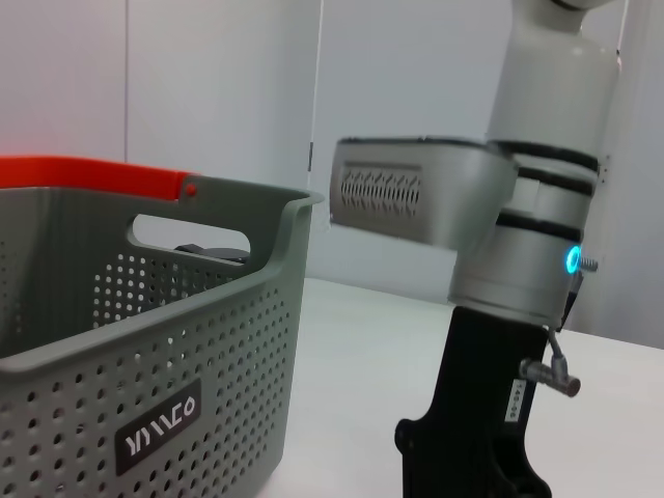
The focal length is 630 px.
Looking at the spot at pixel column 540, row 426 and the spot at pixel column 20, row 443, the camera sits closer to the spot at pixel column 20, row 443.
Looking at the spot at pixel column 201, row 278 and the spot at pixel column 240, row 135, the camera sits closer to the spot at pixel column 201, row 278.
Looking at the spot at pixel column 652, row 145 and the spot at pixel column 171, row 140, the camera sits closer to the spot at pixel column 171, row 140.
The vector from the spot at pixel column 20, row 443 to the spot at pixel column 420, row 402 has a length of 39.7 cm.
